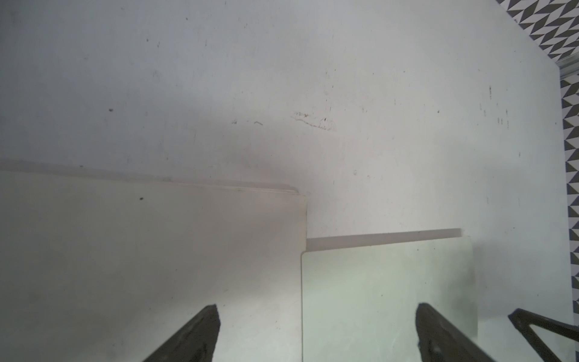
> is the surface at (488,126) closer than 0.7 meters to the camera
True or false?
True
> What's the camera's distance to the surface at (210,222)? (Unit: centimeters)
12.6 centimeters
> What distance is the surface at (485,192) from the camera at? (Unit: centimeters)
27.1 centimeters
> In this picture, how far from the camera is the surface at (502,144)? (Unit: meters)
0.298 meters
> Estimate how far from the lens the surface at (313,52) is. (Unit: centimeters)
16.8 centimeters
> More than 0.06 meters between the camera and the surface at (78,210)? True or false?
True
